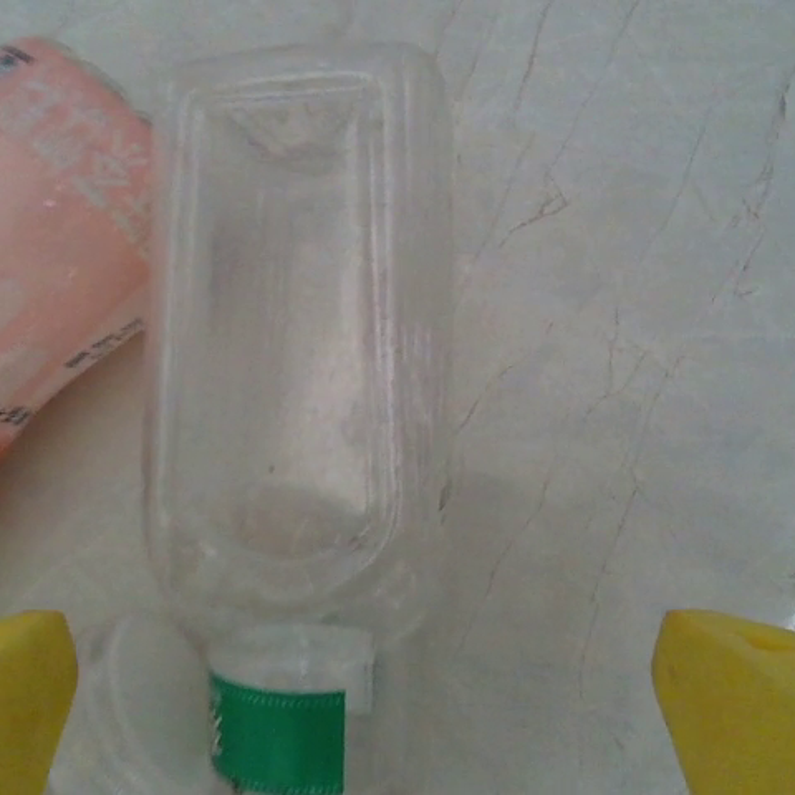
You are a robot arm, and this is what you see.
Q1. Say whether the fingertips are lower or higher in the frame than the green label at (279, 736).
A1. higher

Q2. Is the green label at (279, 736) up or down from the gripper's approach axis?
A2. down

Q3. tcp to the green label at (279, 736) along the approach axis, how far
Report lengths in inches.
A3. 0.3

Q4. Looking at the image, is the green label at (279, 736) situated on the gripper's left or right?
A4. left

